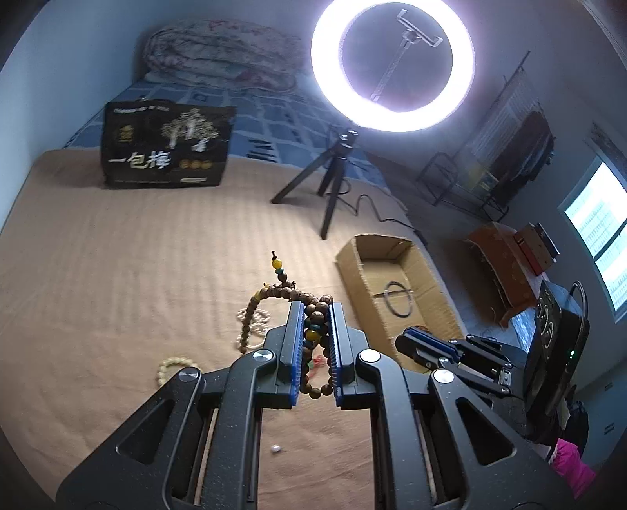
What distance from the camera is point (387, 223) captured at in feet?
1.960

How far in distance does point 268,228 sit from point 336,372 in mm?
359

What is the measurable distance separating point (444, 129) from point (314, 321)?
2.160 m

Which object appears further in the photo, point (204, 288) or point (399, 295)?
point (399, 295)

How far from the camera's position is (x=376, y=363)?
72 millimetres

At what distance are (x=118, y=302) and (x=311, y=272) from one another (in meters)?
0.294

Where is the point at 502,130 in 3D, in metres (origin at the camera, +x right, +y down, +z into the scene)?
(1.589, -0.985, 1.385)

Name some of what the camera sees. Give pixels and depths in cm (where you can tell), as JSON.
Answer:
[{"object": "tan bed cover", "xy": [118, 274], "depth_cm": 24.0}, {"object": "cream bracelet", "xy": [173, 370]}, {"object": "cardboard box", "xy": [353, 270], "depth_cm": 36.4}, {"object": "pale bead necklace", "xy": [257, 319]}, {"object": "dark ring", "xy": [399, 299]}]

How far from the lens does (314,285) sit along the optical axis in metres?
0.374

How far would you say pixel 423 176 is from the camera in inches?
80.08

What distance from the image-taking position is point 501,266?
1.300 m

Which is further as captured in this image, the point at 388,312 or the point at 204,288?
the point at 388,312

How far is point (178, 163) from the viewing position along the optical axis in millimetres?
345

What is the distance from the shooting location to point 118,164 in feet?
0.925

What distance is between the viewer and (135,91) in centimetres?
56.8

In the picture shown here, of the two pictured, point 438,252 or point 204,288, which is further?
point 438,252

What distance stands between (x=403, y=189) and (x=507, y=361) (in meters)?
1.715

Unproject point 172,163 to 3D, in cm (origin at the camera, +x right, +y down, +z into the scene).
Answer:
(-24.0, -14.1, 33.9)
